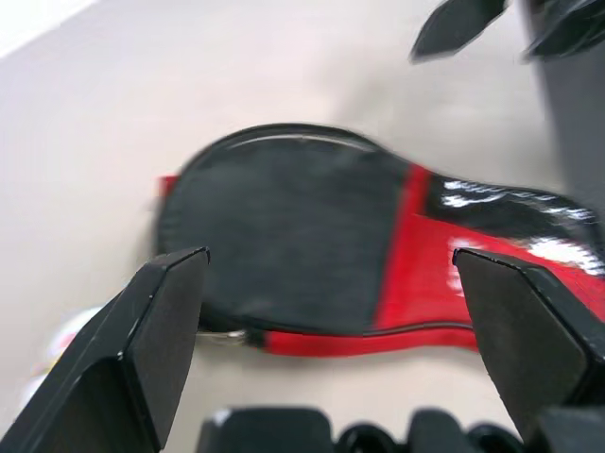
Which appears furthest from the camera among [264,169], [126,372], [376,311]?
[264,169]

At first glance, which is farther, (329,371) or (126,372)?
(329,371)

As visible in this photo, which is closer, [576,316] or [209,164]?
[576,316]

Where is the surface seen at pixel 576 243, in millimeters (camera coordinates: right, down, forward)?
(159, 10, 216)

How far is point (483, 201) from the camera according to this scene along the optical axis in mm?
237

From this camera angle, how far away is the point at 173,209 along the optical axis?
0.247 metres

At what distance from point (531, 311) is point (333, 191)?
18.9 cm

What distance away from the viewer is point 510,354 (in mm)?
78

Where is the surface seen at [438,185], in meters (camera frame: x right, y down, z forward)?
(0.089, -0.028, 0.248)

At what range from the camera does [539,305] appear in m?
0.069

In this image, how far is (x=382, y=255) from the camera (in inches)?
8.53

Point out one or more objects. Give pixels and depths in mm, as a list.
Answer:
- case (302,235): 236 mm

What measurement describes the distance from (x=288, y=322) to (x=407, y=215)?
10.0 centimetres

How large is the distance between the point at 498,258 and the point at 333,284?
12.7cm

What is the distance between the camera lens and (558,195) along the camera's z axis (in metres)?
0.240

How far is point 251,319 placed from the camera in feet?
0.640

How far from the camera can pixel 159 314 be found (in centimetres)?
7.0

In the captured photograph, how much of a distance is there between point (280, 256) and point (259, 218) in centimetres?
3.3
